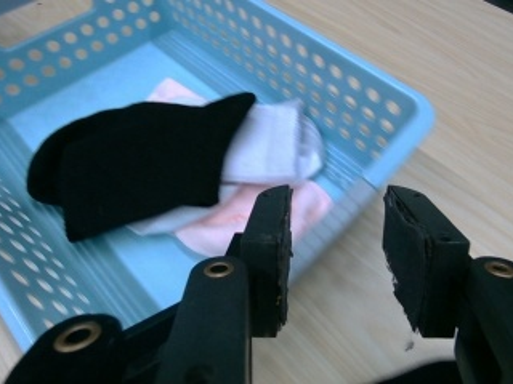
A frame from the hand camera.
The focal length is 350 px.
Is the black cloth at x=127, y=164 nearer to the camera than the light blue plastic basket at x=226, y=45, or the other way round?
black cloth
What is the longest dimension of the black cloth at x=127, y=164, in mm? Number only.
145
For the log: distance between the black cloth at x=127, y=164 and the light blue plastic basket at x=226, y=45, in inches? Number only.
5.3
